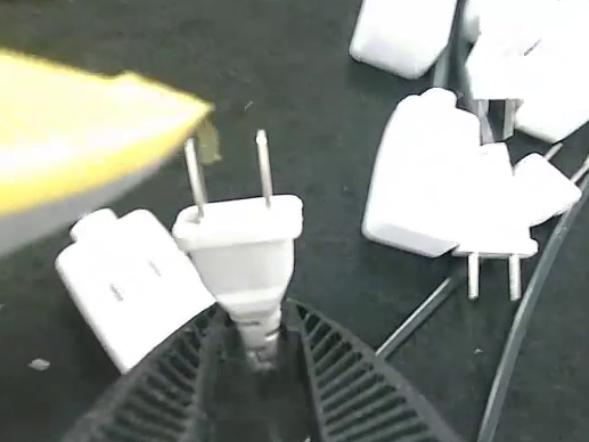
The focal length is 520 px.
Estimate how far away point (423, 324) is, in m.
0.173
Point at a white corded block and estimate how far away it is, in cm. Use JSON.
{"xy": [137, 289], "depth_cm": 13.5}
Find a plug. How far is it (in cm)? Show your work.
Pixel: (238, 239)
Opposite edges: (175, 236), (293, 254)
Span in pixels = sqrt((293 - 175)**2 + (254 - 236)**2) = 119 px
Physical span ~ 2.5 cm
Depth = focal length * physical span / span in pixels = 520 * 2.5 / 119 = 10.9 cm
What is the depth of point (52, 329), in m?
0.148
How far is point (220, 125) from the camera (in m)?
0.174
